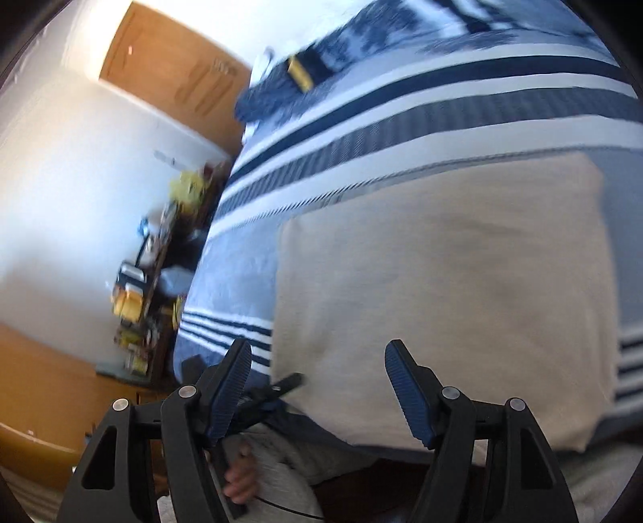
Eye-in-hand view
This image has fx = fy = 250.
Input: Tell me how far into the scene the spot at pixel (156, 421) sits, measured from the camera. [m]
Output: 0.061
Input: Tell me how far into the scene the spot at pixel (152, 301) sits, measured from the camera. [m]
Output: 1.246
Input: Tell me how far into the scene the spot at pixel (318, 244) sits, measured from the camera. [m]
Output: 0.350
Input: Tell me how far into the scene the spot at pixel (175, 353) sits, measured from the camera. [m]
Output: 0.636
